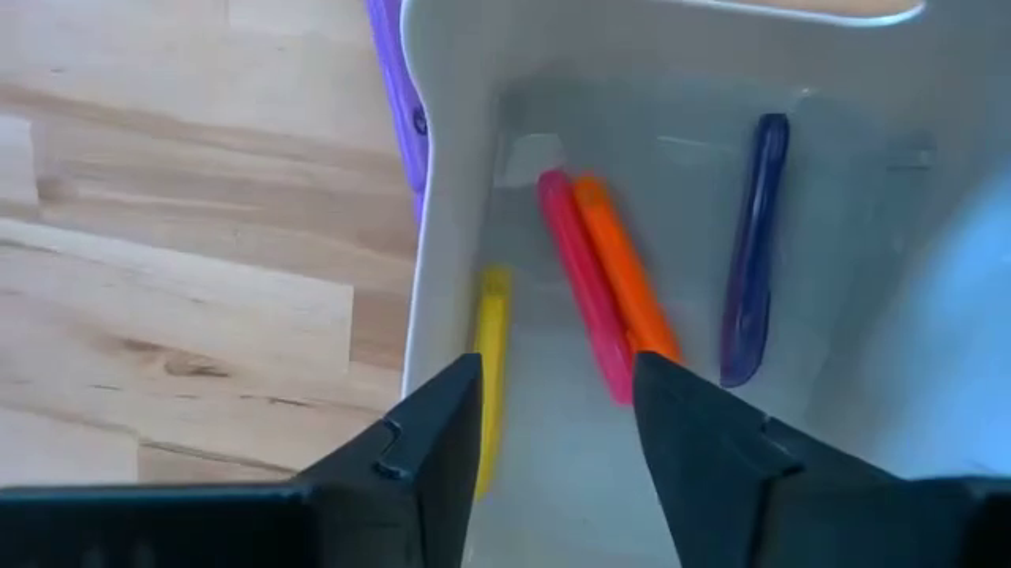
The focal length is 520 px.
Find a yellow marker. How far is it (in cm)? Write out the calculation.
Location: (496, 278)
Opposite edges: (480, 496), (496, 268)
Apparent size = sqrt((496 - 480)^2 + (496 - 268)^2) = 229 px
True size: about 9.3 cm
Depth = focal length * true size / apparent size = 520 * 9.3 / 229 = 21.1 cm
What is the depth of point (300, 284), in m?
0.206
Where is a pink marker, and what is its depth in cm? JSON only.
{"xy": [591, 291], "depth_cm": 18.3}
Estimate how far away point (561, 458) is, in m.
0.207
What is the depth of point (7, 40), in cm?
20.1
